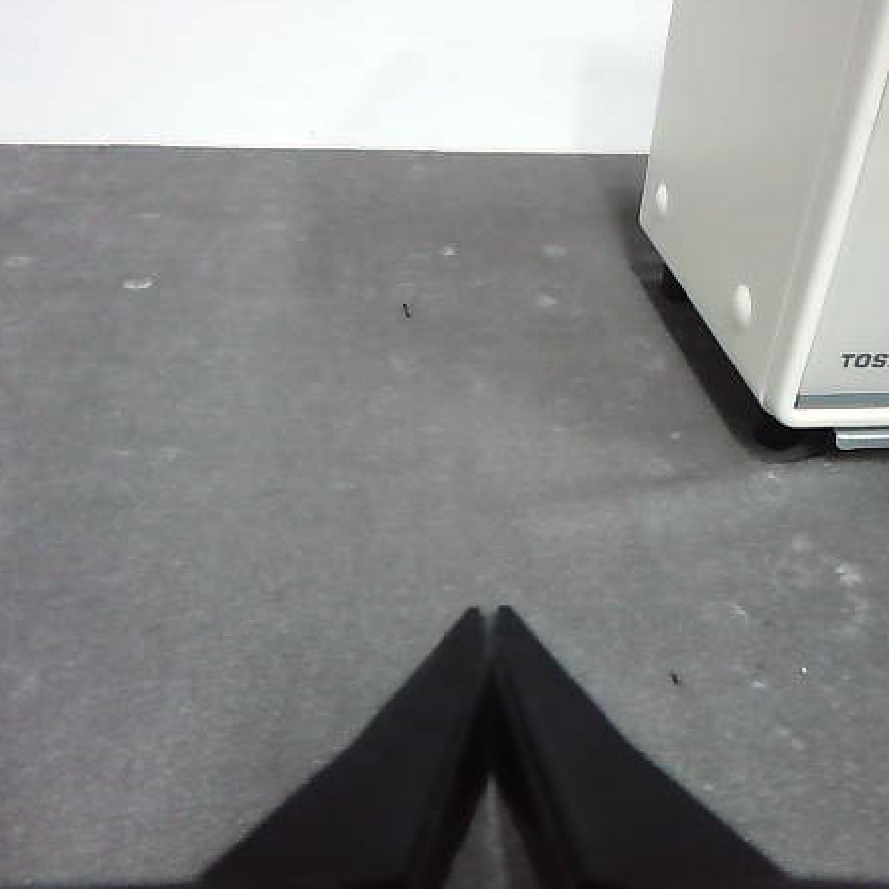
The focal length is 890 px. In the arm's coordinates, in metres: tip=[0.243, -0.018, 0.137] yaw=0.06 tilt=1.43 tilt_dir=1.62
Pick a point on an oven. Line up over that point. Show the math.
Oven: pixel (870, 178)
Where the gripper would land: below the image
Error right in the image ≈ 0.122 m
Error up in the image ≈ 0.199 m
Image right, in the arm's axes = (cos(yaw), sin(yaw)) = (cos(0.06), sin(0.06)) = (0.998, 0.060)
Image up, in the arm's axes = (-sin(yaw), cos(yaw)) = (-0.060, 0.998)
Move = error right · image right + error up · image up = 0.122 · (0.998, 0.060) + 0.199 · (-0.060, 0.998) = (0.110, 0.206) m
Target = tip + move = (0.243, -0.018) + (0.110, 0.206) = (0.353, 0.188) m
Distance to move = √(0.110² + 0.206²) = 0.234 m
Lined up to begin with (within 0.02 m)? 0.234 ≥ 0.02, so no
